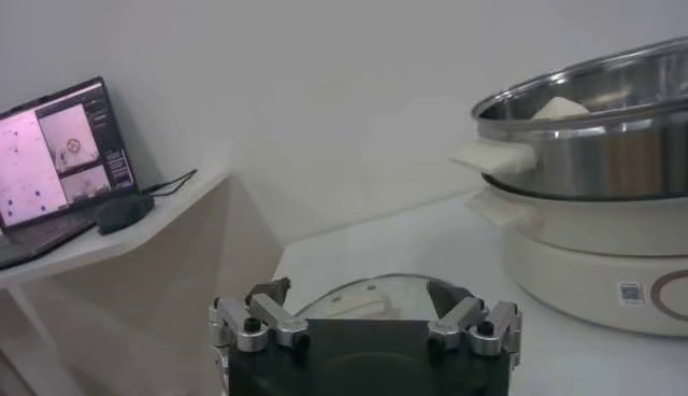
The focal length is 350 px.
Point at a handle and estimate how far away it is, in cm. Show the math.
Location: (492, 157)
Edges: (449, 156), (535, 156)
Apparent size = 535 − 449 = 86 px
True size ≈ 8.9 cm
Distance from the camera = focal length × true size ÷ apparent size = 350 × 8.9 ÷ 86 = 36.2 cm
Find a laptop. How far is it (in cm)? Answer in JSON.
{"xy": [66, 168], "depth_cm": 75.3}
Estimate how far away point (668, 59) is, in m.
0.419
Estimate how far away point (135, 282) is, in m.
0.882
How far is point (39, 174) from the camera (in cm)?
76.6
